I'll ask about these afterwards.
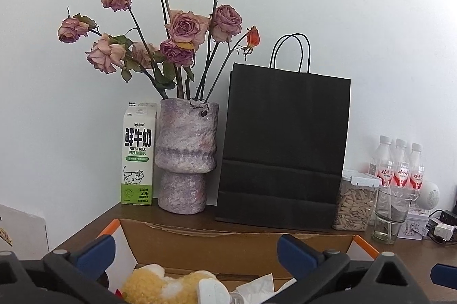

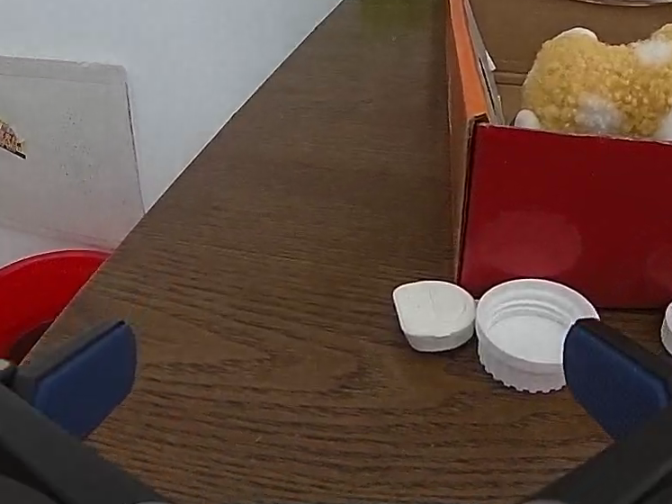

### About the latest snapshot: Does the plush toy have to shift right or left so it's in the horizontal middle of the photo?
left

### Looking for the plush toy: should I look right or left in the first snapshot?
left

